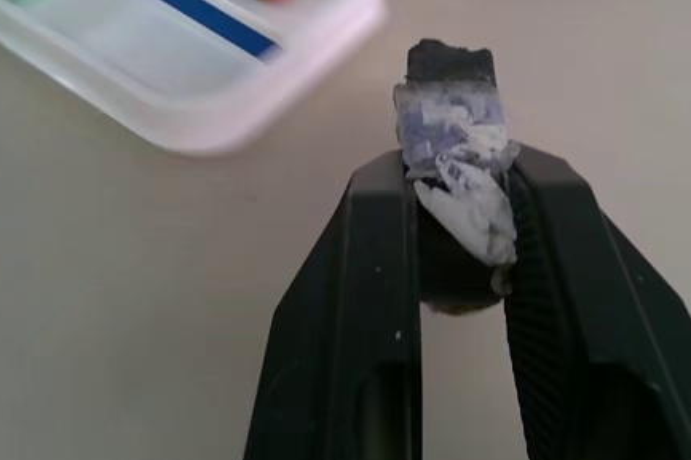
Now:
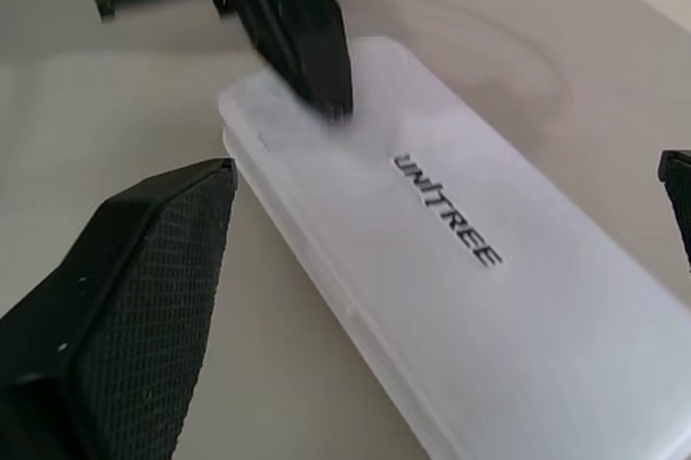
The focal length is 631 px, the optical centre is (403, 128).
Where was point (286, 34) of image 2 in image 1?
out of view
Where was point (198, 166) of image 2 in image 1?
on the gripper
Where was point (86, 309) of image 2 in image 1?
on the gripper
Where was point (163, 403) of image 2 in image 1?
on the gripper
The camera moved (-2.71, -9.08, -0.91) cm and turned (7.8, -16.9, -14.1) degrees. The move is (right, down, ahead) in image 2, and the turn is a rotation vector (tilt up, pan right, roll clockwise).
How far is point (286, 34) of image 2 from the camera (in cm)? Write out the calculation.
Same point in image 1: out of view, so can't triangulate
Depth ≈ 20.5 cm
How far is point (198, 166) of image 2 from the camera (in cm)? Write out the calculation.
Same point in image 1: it moves with the camera, so can't triangulate
Depth ≈ 9.5 cm
